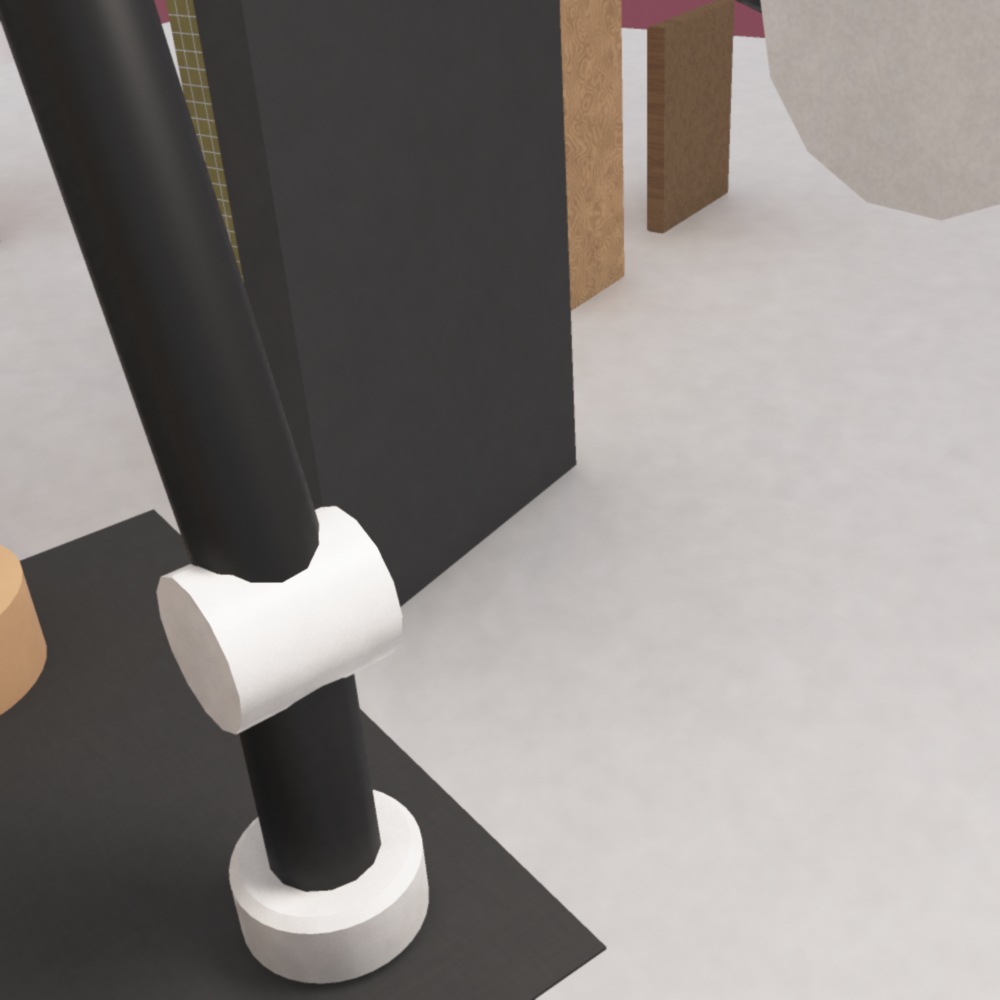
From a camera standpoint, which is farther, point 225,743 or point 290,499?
point 225,743

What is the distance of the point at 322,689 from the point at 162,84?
192mm

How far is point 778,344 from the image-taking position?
7.855ft

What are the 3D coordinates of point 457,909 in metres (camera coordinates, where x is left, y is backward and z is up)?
(0.017, -0.484, -0.159)

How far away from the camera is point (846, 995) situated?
46.08 inches

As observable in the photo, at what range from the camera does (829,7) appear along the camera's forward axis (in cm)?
17.3

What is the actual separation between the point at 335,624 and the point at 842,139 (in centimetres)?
25.5

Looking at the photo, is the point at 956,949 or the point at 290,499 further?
the point at 956,949

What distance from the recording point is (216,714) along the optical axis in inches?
16.00

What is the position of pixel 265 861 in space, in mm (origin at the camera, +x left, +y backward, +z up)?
(88, -465, -135)

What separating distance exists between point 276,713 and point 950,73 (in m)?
0.302

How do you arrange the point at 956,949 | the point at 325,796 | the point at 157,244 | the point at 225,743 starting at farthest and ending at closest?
the point at 956,949, the point at 225,743, the point at 325,796, the point at 157,244

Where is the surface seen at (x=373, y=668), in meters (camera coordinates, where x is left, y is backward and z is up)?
(0.166, -1.630, -0.221)

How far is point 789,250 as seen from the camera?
9.225 feet

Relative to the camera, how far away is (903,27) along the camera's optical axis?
0.165 m

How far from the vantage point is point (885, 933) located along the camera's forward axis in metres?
1.227

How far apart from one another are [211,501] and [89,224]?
0.088 m

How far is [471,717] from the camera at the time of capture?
1536 millimetres

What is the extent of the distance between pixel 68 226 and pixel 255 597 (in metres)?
3.183

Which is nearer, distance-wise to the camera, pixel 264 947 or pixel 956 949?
pixel 264 947

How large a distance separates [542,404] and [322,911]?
1.496 metres

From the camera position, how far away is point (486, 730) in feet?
4.969

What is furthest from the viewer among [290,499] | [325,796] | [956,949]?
[956,949]
